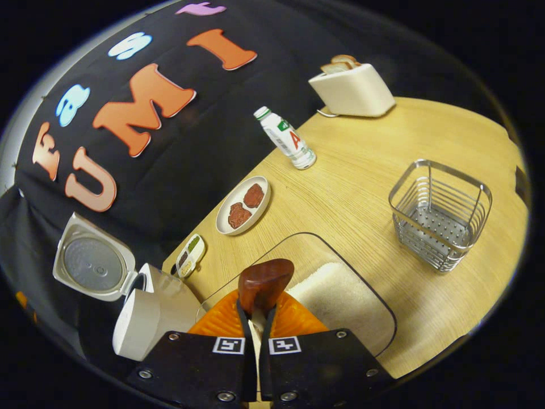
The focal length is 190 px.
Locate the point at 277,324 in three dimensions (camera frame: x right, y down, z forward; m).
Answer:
(0.005, 0.078, 0.083)

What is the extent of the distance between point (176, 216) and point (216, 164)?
32.6 centimetres

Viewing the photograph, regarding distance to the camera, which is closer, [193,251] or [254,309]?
[254,309]

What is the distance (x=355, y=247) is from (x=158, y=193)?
2.403 feet

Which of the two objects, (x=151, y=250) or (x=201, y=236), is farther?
(x=151, y=250)

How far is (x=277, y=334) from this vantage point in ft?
0.237

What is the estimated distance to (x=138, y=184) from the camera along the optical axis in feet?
1.930

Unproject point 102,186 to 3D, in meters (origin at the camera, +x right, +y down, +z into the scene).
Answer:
(-0.716, -0.096, 0.512)

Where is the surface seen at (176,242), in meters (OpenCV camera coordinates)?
(-0.485, 0.220, 0.817)

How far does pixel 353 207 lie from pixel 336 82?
0.349 metres

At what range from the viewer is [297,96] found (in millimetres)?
605

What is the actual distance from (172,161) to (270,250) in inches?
21.17

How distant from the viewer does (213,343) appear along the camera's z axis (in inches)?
2.18

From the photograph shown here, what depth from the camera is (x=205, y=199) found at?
742 mm

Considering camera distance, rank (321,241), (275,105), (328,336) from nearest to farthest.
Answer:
1. (328,336)
2. (321,241)
3. (275,105)

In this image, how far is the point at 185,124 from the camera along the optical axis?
1.772 feet

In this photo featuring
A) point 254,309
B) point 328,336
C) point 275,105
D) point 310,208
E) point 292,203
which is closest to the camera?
point 328,336

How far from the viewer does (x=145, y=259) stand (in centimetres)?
80.4

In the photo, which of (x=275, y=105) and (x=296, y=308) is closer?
(x=296, y=308)

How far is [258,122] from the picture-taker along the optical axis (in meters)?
0.627

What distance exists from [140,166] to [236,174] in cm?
40.0

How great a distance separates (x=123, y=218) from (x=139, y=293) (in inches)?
26.66

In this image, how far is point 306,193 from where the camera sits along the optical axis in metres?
0.385
